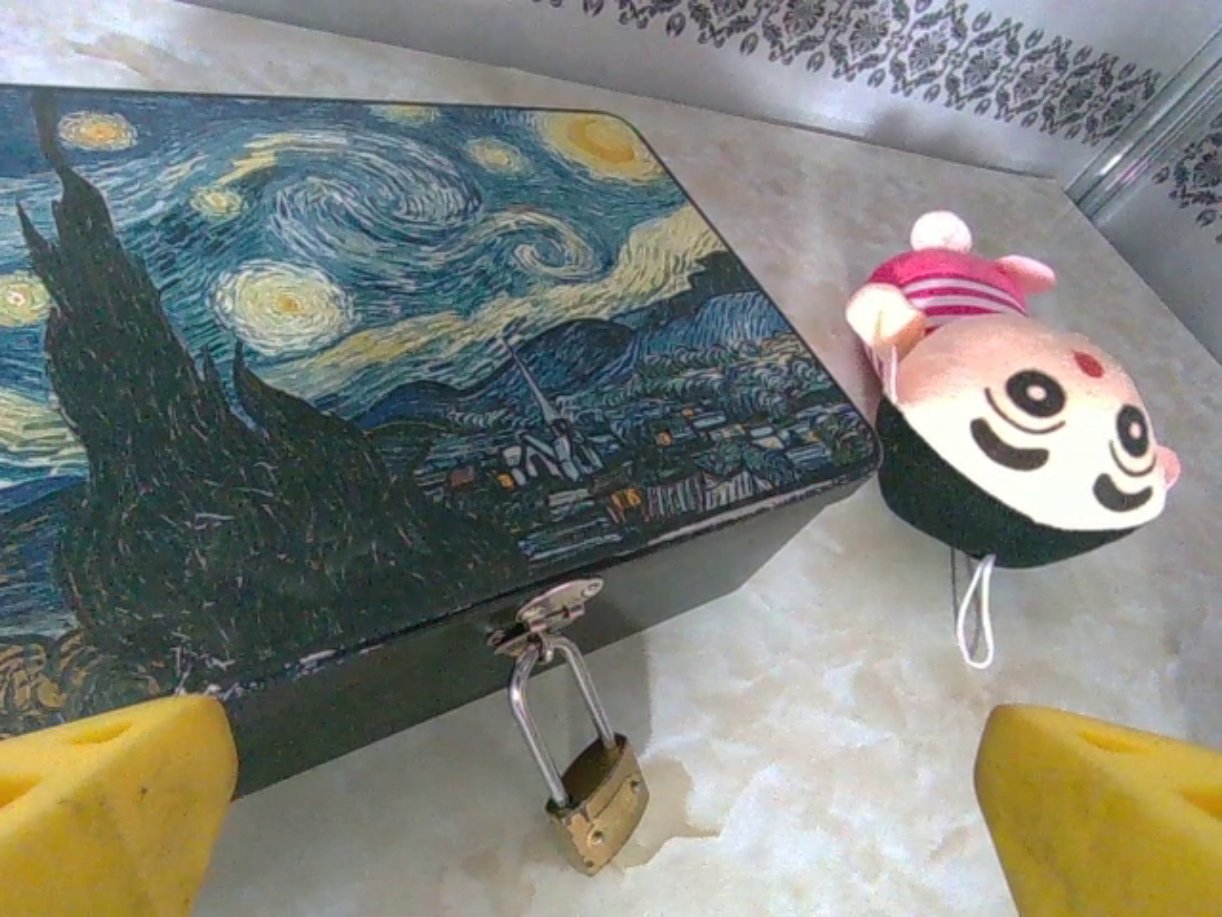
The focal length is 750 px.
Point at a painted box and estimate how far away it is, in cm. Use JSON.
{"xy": [363, 373], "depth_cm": 17.9}
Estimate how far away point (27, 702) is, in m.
0.12
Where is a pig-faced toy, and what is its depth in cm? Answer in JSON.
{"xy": [1024, 457], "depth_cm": 28.2}
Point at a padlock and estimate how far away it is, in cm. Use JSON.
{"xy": [600, 797], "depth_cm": 20.2}
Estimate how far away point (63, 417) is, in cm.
14.7
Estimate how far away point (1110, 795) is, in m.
0.07
